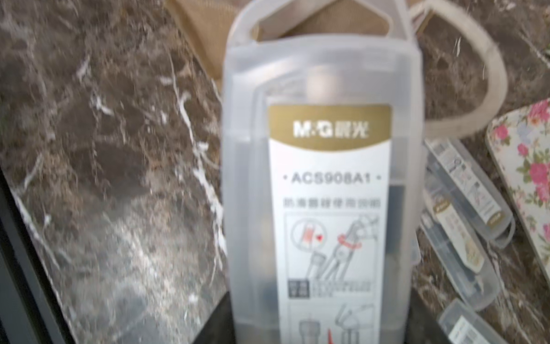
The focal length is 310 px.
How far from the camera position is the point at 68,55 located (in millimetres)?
383

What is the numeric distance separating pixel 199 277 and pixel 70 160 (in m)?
0.180

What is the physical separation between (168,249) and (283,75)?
31.4cm

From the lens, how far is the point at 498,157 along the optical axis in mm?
333

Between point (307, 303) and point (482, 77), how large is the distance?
0.404 metres

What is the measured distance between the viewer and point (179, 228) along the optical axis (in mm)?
347

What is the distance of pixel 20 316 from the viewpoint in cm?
34.2

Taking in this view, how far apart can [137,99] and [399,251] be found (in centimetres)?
36.4

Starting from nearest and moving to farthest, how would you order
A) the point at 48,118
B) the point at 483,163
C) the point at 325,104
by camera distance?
the point at 325,104 → the point at 483,163 → the point at 48,118

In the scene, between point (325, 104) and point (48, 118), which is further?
point (48, 118)

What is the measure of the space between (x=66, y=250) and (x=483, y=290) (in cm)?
41.9

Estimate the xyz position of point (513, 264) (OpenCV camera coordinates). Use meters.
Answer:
(0.262, 0.095, 0.319)

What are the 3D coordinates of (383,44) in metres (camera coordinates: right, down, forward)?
(0.022, -0.024, 0.057)

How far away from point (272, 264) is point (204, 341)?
0.022 metres

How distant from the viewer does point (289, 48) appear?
61mm

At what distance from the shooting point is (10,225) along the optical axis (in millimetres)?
357

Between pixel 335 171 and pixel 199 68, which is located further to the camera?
pixel 199 68

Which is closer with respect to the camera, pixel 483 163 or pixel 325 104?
pixel 325 104

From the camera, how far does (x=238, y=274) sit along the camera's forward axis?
80 millimetres

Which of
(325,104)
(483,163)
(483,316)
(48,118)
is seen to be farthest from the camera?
(48,118)

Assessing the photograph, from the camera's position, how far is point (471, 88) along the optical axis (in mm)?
351

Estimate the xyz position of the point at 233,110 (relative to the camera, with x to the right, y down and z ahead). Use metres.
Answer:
(-0.009, -0.013, 0.068)

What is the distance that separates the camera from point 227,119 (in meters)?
0.070
